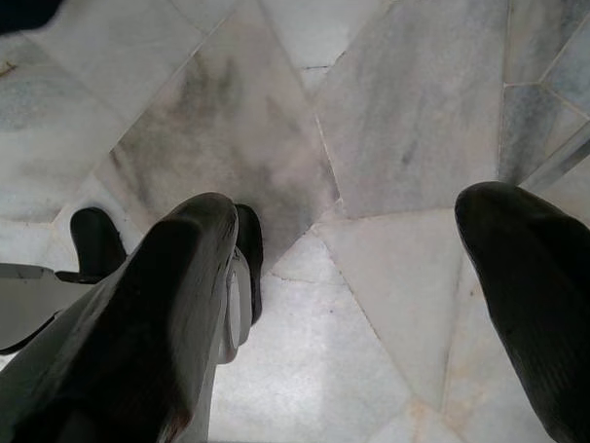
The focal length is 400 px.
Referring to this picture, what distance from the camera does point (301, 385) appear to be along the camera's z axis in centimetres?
65.6

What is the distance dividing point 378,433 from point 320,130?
51.0 cm

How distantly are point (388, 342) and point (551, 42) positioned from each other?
1.710 ft

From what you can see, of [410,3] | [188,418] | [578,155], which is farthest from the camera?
[410,3]

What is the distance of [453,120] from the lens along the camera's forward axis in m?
0.597

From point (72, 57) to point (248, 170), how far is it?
31.7 centimetres

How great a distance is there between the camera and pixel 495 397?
2.128ft

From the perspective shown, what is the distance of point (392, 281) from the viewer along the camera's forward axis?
62.9cm

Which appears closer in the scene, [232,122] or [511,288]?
[511,288]

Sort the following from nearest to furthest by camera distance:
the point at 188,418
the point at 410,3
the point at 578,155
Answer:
the point at 188,418 < the point at 578,155 < the point at 410,3

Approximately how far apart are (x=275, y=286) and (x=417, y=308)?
0.231m

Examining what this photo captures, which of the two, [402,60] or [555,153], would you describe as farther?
[402,60]

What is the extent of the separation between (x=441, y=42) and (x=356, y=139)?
0.625 feet

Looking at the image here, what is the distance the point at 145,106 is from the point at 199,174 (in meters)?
0.131

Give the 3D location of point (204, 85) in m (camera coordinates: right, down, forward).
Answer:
(-0.137, -0.208, 0.596)

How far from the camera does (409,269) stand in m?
0.625

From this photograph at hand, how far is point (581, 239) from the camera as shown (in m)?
0.068

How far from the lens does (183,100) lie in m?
0.600

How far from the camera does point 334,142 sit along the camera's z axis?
60.5 cm

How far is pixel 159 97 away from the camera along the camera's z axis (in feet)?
1.969

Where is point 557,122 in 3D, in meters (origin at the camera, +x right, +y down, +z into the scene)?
(0.401, -0.152, 0.594)

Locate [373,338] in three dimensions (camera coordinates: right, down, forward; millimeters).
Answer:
(128, 190, 641)

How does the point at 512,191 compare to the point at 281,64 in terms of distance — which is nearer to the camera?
the point at 512,191
